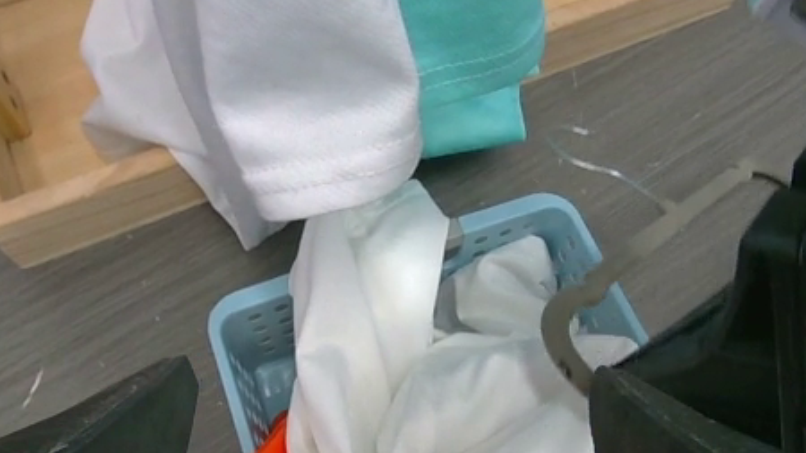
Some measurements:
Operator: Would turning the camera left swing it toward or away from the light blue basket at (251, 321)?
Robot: toward
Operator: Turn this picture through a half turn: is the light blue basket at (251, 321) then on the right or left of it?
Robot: right
